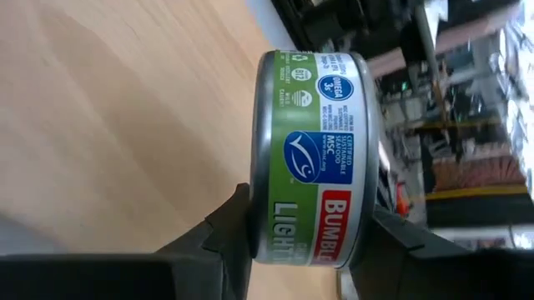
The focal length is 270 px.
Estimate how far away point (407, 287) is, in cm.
6.1
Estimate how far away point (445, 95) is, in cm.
416.0
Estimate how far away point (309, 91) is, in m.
0.07
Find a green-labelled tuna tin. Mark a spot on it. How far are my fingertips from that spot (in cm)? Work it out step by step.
Where the fingertips would meet: pixel (297, 197), depth ≈ 10.9 cm
Green-labelled tuna tin: pixel (314, 170), depth ≈ 7.1 cm
Forward = object depth − fingertip depth = 7.1 − 10.9 = -3.8 cm
Right of the fingertips ≈ 0.1 cm
Down from the fingertips ≈ -1.3 cm
Straight-line distance = √(forward² + right² + down²) = √((-3.8)² + 0.1² + (-1.3)²) = 4.0 cm
